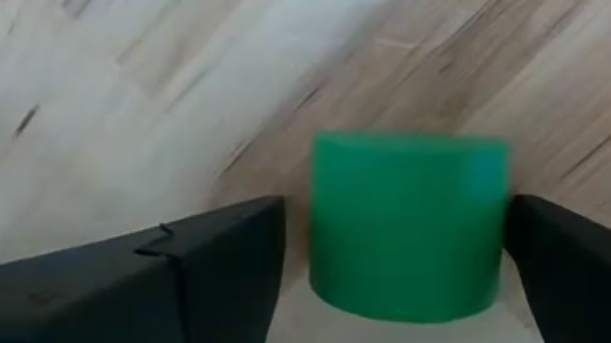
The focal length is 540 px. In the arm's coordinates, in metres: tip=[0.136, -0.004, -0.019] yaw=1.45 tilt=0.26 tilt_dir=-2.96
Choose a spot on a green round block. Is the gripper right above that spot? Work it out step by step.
Green round block: pixel (410, 188)
Where the gripper would land: (401, 221)
Gap right in the image ≈ 0.001 m
Gap up in the image ≈ 0.009 m
Image right, in the arm's axes = (cos(yaw), sin(yaw)) = (cos(1.45), sin(1.45)) = (0.121, 0.993)
Image up, in the arm's axes = (-sin(yaw), cos(yaw)) = (-0.993, 0.121)
Move = gap right × image right + gap up × image up = 0.001 × (0.121, 0.993) + 0.009 × (-0.993, 0.121) = (-0.009, 0.002) m
Target = tip + move = (0.136, -0.004) + (-0.009, 0.002) = (0.127, -0.002) m
Length of the move = √((-0.009)² + 0.002²) = 0.009 m
Lined up (within 0.02 m)? 0.009 < 0.02, so yes
